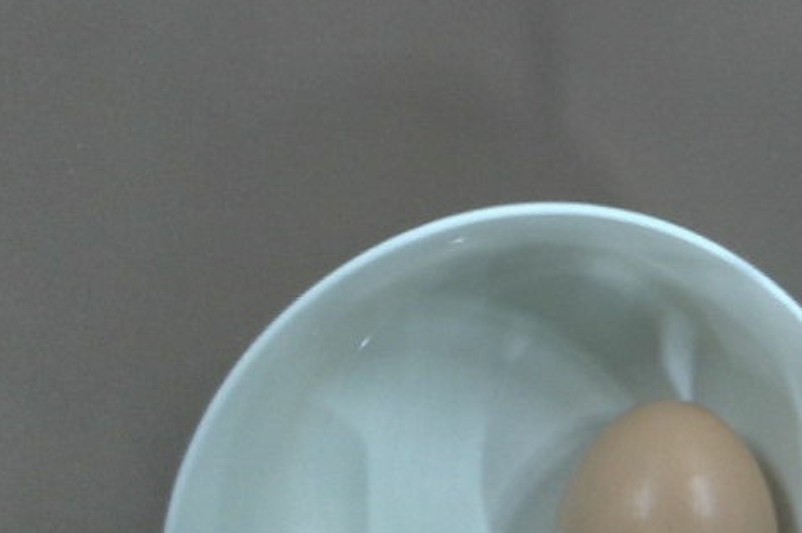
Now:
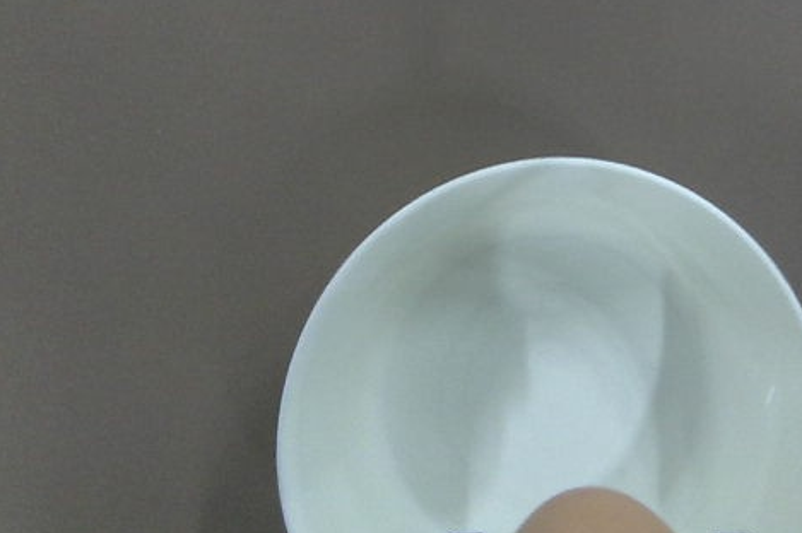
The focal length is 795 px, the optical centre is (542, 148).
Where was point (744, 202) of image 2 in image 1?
[772, 230]
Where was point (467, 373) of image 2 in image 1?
[443, 435]
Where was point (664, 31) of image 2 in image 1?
[678, 26]
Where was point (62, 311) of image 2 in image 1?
out of view
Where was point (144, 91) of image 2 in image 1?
[61, 103]
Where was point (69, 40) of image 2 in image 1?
out of view
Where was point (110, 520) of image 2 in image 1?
out of view
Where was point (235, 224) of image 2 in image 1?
[170, 260]
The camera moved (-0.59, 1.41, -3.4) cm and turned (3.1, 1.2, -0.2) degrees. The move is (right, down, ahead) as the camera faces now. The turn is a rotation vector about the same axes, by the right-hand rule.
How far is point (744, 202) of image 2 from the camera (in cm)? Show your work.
Match in image 1: (772, 230)
Lens distortion: small
Without the rotation = (772, 230) rotated by (-3.1, -1.2, 0.2) degrees = (755, 274)
Parallax in y = 274 − 202 = 72 px
Pixels from centre = 274 − 148 = 126 px
Depth = (focal length × move down − pixels from centre × move ahead) / parallax = (795 × 1.41 − 126 × (-3.4)) / 72 = (1120.95 − (-428.4)) / 72 = 1549.35 / 72 = 21.5 cm
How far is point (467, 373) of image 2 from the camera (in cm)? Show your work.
Match in image 1: (443, 435)
Lens distortion: small
Without the rotation = (443, 435) rotated by (-3.1, -1.2, 0.2) degrees = (423, 485)
Parallax in y = 485 − 373 = 112 px
Pixels from centre = 485 − 148 = 337 px
Depth = (focal length × move down − pixels from centre × move ahead) / parallax = (795 × 1.41 − 337 × (-3.4)) / 112 = (1120.95 − (-1145.8)) / 112 = 2266.75 / 112 = 20.2 cm
